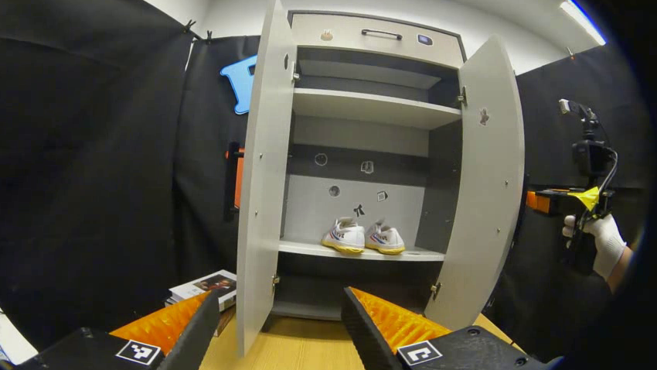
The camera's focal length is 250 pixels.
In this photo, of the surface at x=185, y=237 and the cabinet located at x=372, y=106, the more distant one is the surface at x=185, y=237.
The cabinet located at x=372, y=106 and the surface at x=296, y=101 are 203 mm apart.
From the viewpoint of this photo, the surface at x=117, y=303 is 599 mm away.
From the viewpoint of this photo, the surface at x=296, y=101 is 621 mm away.
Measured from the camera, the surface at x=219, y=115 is 1021 mm away.
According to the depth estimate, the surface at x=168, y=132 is 894 mm from the camera.
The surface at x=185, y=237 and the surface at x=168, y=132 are 555 mm apart.
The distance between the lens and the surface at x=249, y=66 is 1027 mm.
